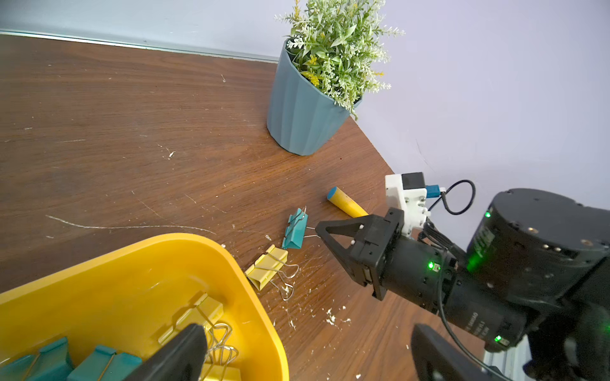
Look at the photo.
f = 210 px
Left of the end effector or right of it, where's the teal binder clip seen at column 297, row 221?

Going by the photo, left.

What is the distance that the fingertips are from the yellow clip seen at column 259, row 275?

Distance is 15.9 cm.

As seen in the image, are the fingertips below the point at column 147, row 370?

No.

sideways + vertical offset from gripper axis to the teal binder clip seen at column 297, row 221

It's 1.1 cm left and 6.6 cm down.

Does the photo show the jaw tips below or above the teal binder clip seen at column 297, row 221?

The jaw tips appear below the teal binder clip seen at column 297, row 221 in the photo.

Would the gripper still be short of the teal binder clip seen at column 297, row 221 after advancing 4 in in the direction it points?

yes

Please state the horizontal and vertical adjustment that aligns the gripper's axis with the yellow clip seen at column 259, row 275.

Shift 5.3 cm left and 8.8 cm down.

